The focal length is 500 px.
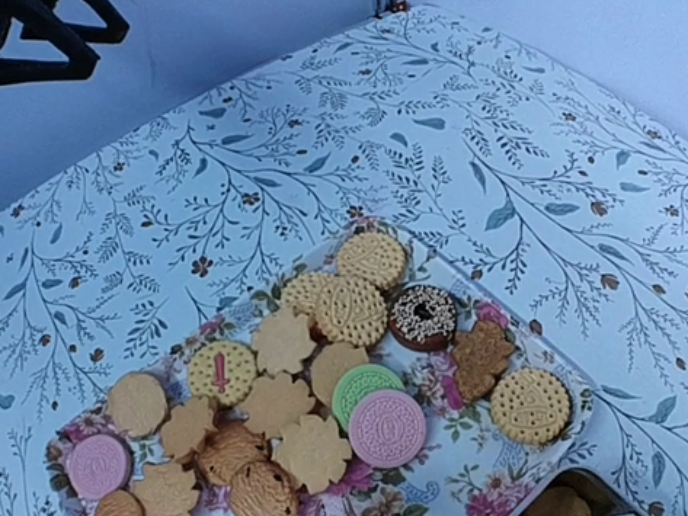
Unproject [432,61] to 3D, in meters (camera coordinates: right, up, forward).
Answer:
(0.101, 0.222, 0.526)

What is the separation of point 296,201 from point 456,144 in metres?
0.153

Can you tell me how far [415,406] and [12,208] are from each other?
17.87 inches

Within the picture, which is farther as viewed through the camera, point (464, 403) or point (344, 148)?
point (344, 148)

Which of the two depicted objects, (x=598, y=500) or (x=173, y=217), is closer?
(x=598, y=500)

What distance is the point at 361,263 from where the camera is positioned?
0.338m

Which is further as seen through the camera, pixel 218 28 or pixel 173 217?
pixel 218 28

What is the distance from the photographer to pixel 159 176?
44.2 centimetres

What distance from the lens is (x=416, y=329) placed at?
29.7 cm

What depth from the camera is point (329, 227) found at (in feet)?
1.250

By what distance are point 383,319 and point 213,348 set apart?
0.111 meters

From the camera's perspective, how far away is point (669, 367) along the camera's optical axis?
0.280 meters

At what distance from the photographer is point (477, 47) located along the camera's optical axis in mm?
543

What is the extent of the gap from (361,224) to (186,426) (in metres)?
0.186

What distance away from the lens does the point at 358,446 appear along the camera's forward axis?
25.3 centimetres

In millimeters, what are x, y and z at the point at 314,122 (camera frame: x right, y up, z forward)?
(-28, 131, 468)

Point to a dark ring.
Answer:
(422, 316)

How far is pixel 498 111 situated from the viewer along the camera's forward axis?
1.507 ft
